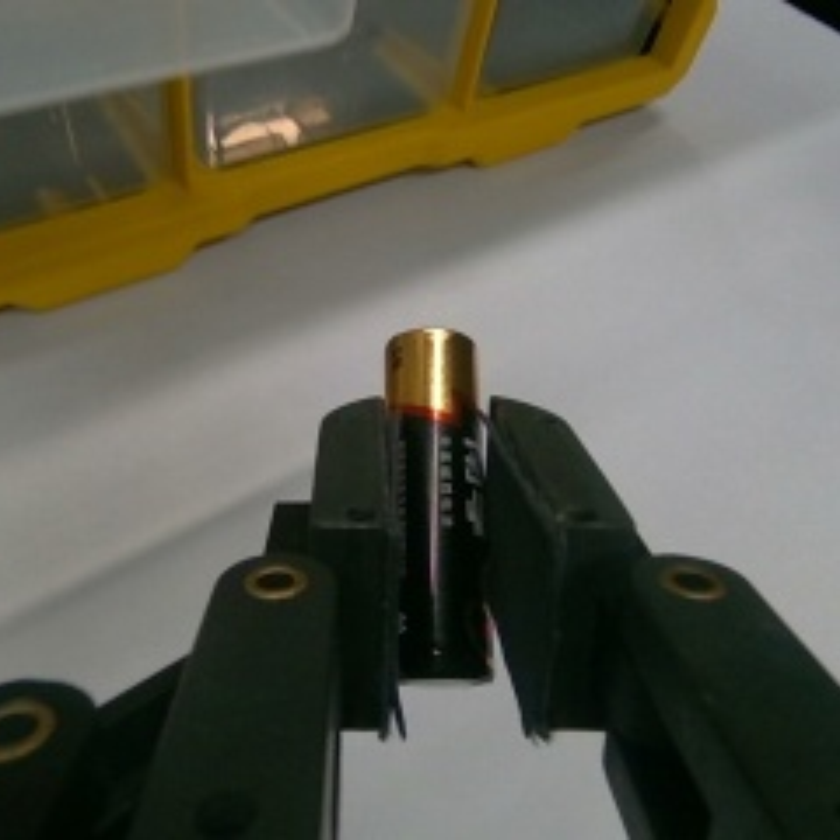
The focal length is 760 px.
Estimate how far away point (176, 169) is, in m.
0.252
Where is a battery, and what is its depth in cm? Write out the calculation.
Pixel: (432, 355)
Endpoints: (429, 329), (447, 679)
Span in pixels = √((447 - 429)² + (679 - 329)²) = 350 px
True span ≈ 4.1 cm
Distance from the camera = focal length × true span / span in pixels = 760 × 4.1 / 350 = 8.9 cm
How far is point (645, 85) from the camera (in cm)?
35.1
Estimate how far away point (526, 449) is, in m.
0.086
